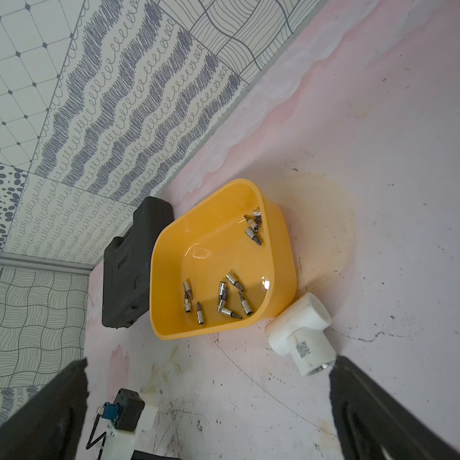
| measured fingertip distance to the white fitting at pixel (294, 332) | 7.2 in |
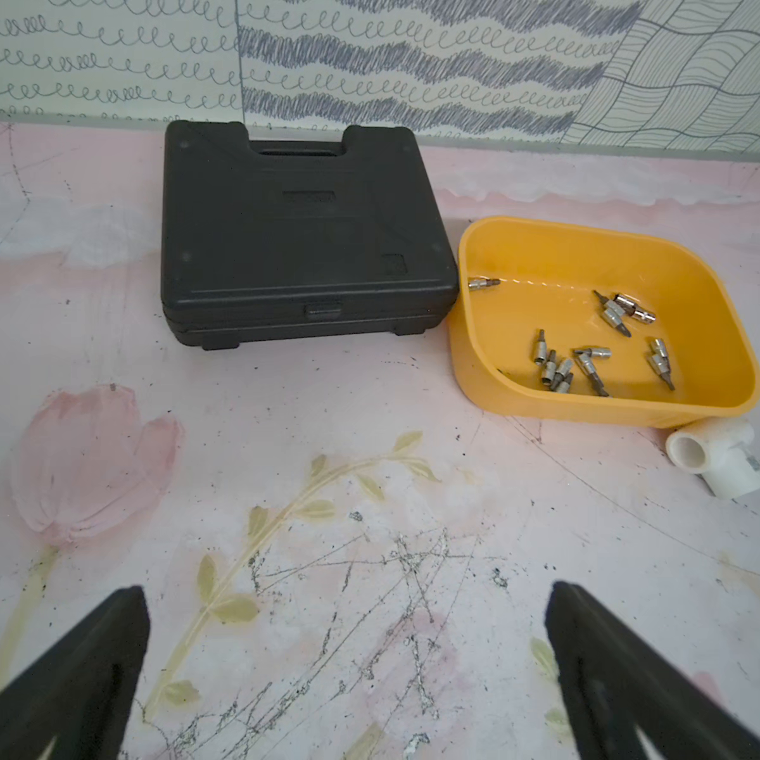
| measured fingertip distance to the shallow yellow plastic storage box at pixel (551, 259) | 15.5 in |
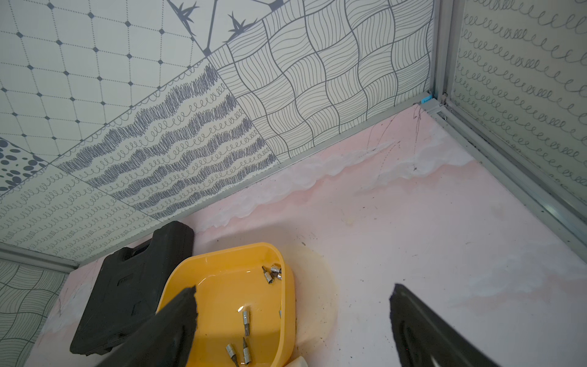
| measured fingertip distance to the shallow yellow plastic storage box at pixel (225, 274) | 14.0 in |
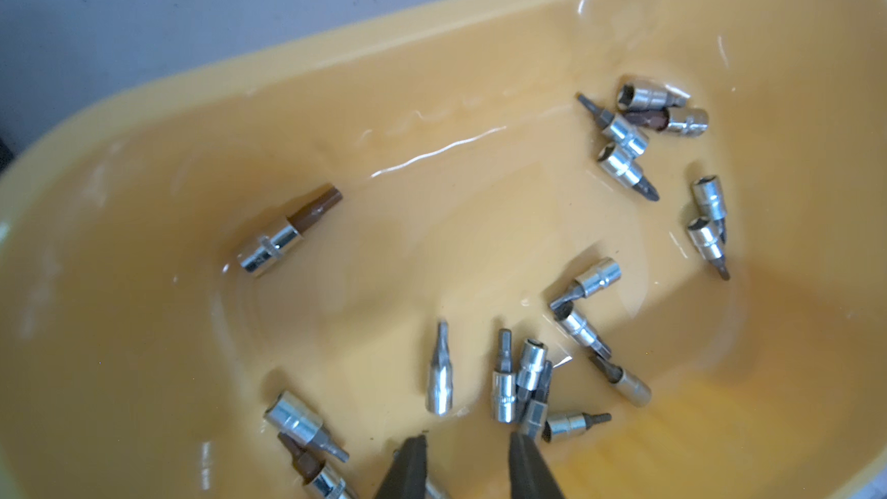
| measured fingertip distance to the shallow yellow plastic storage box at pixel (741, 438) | 4.6 in |
